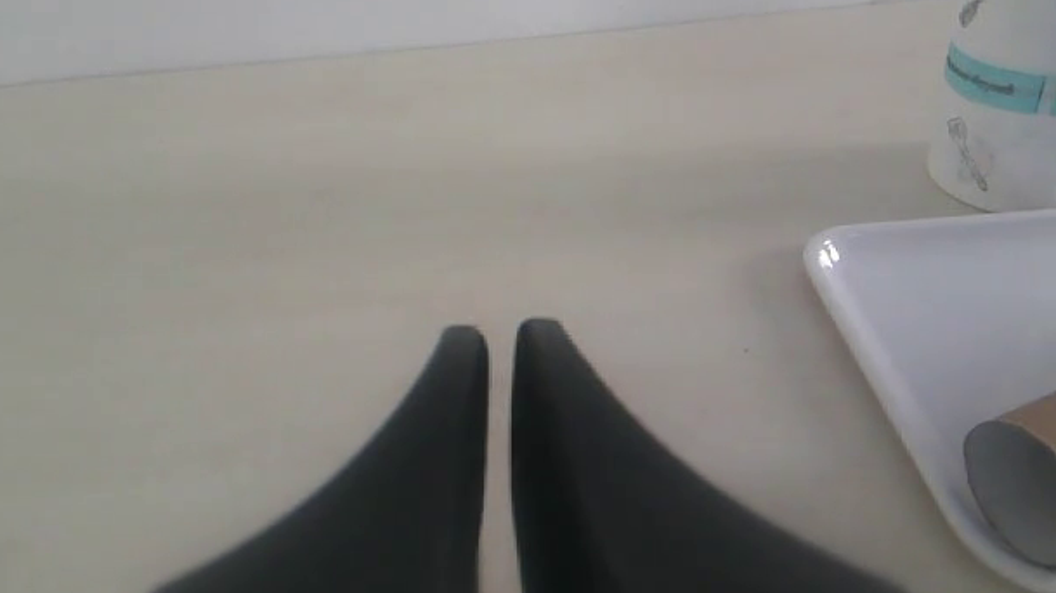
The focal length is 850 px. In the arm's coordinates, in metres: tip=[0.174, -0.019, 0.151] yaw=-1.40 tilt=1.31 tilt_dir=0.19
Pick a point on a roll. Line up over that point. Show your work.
Roll: pixel (1006, 28)
Going straight down, the gripper lands: below the picture
Offset right in the picture ≈ 0.228 m
Offset up in the picture ≈ 0.291 m
Picture right, in the arm's axes = (cos(yaw), sin(yaw)) = (cos(-1.40), sin(-1.40)) = (0.170, -0.985)
Picture up, in the arm's axes = (-sin(yaw), cos(yaw)) = (0.985, 0.170)
Move = offset right * picture right + offset up * picture up = 0.228 * (0.170, -0.985) + 0.291 * (0.985, 0.170) = (0.325, -0.175) m
New position = tip + move = (0.174, -0.019) + (0.325, -0.175) = (0.499, -0.194) m
Length of the move = sqrt(0.325^2 + (-0.175)^2) = 0.369 m
Lined up before the move (within 0.02 m)? 0.369 >= 0.02, so no
